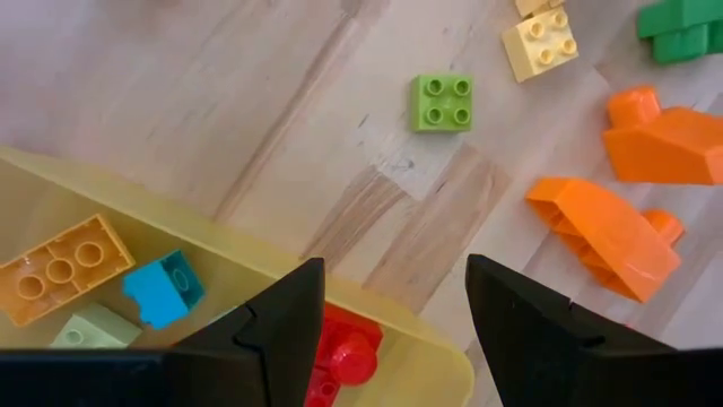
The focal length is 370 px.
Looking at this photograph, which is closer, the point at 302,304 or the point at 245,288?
the point at 302,304

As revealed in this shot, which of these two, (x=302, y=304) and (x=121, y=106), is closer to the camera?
(x=302, y=304)

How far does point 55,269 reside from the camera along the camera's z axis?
7.35 inches

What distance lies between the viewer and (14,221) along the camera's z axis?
0.663 ft

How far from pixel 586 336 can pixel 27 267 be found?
0.805ft

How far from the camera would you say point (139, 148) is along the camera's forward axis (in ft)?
0.68

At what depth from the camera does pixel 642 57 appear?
0.805 ft

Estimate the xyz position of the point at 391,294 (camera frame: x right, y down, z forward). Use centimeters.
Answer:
(1.7, 5.7, 23.8)

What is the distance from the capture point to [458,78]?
0.21 metres

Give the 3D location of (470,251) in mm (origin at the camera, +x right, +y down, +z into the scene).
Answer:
(70, 29, 243)

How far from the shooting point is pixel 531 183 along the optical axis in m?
0.24

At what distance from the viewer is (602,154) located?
0.816 feet

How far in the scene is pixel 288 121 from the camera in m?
0.22

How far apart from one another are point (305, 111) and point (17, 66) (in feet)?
0.50

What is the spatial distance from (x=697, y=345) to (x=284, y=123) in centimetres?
34.6

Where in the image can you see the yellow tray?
(170, 215)

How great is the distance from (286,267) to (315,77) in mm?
112
